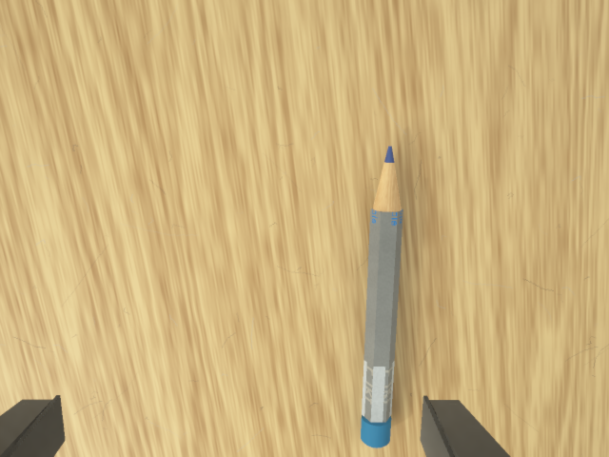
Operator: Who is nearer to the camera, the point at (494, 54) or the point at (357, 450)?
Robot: The point at (494, 54) is closer to the camera.
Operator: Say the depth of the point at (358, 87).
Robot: Approximately 16.7 cm.
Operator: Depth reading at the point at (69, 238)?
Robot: It's about 17.9 cm away.
